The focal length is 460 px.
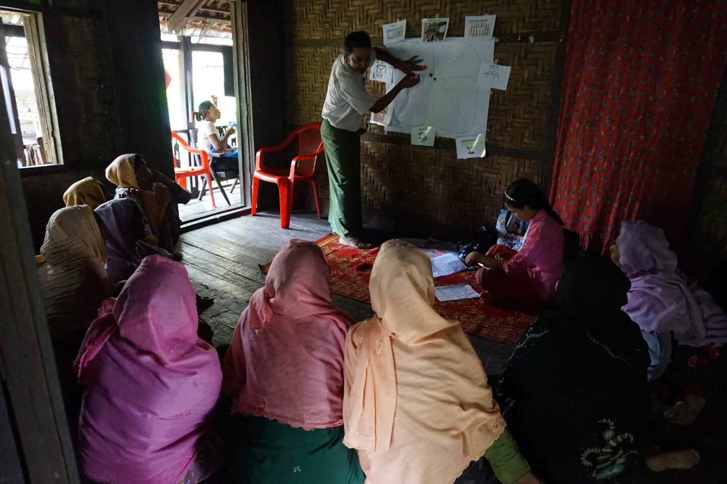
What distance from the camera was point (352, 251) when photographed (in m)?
3.75

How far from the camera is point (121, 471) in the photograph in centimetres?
129

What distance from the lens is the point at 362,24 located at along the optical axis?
13.0 feet

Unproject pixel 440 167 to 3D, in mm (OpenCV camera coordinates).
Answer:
(647, -622, 3846)

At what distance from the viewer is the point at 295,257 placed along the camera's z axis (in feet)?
4.74

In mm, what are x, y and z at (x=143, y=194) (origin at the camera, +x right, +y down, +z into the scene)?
(-1387, -298, 2906)

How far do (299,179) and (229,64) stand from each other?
288 centimetres

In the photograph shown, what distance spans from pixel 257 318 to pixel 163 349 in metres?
0.27

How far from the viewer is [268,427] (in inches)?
51.2

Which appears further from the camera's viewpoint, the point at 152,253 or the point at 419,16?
the point at 419,16

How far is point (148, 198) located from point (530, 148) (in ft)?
8.79

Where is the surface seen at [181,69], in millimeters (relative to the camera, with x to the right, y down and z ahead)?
(-2383, -2257, 6031)

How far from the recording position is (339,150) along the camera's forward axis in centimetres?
377

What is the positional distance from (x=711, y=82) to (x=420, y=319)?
2.54 meters

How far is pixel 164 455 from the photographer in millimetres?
1315

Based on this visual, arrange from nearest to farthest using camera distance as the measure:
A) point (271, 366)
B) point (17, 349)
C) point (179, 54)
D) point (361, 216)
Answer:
1. point (17, 349)
2. point (271, 366)
3. point (361, 216)
4. point (179, 54)

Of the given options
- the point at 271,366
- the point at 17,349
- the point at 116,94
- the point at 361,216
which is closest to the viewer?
the point at 17,349

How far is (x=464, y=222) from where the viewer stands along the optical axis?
3840 millimetres

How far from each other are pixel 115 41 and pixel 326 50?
1744mm

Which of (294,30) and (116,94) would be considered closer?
(116,94)

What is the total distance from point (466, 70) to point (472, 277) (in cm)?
158

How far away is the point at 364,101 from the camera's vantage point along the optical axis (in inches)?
141

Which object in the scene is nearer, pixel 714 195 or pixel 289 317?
pixel 289 317
